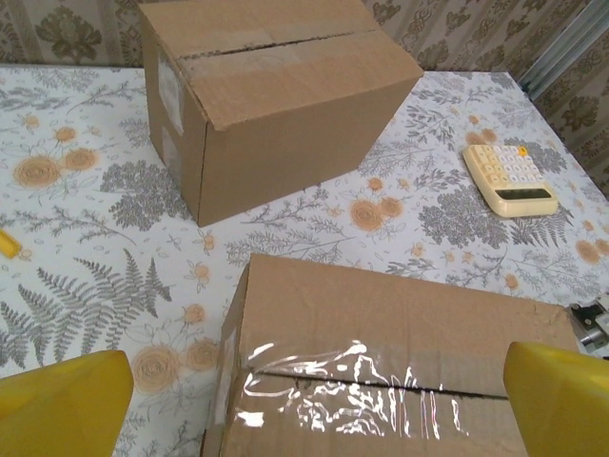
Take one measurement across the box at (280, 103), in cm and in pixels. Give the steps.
True span ≈ 26.9 cm
Edge pixels: (150, 116), (408, 92)
Span in the image = sqrt((408 - 150)^2 + (116 - 92)^2) = 259 px
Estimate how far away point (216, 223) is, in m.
0.409
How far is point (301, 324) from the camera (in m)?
0.207
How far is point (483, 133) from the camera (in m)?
0.636
